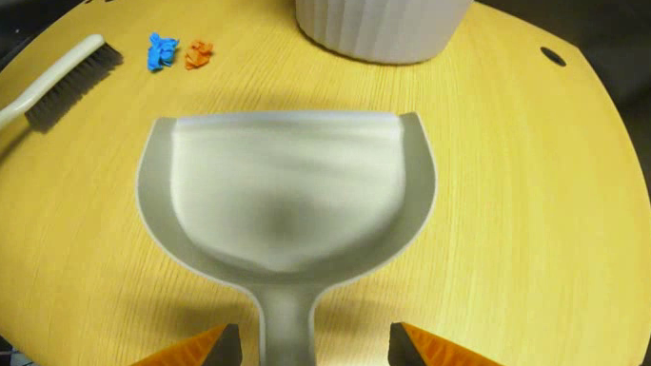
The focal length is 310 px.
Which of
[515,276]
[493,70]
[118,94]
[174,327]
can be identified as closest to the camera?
[174,327]

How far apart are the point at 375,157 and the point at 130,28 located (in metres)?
0.438

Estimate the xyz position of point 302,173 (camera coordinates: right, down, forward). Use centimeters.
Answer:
(-1.9, -0.9, 24.2)

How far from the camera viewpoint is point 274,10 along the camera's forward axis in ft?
1.231

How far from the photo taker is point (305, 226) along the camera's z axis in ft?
0.737

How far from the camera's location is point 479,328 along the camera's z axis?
7.91 inches

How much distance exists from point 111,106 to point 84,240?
6.73 inches

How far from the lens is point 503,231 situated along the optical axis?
0.240 meters

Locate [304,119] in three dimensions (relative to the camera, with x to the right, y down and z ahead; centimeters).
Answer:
(-1.8, -6.1, 25.1)

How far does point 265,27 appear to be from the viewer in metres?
0.353

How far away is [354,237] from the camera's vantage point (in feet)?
0.731

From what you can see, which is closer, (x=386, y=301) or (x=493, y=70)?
(x=386, y=301)

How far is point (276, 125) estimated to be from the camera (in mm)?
251

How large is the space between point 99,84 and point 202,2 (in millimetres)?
231

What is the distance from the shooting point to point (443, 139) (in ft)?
0.932

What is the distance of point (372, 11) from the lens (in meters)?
0.248

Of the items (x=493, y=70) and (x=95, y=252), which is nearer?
(x=95, y=252)

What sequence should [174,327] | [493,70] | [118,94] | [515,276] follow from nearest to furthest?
[174,327]
[515,276]
[118,94]
[493,70]

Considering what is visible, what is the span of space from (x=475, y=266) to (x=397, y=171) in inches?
4.49

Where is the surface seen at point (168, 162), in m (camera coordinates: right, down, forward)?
(-0.130, -0.021, 0.230)

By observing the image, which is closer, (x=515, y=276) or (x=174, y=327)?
(x=174, y=327)

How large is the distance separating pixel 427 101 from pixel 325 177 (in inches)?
6.30

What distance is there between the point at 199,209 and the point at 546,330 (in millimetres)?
335
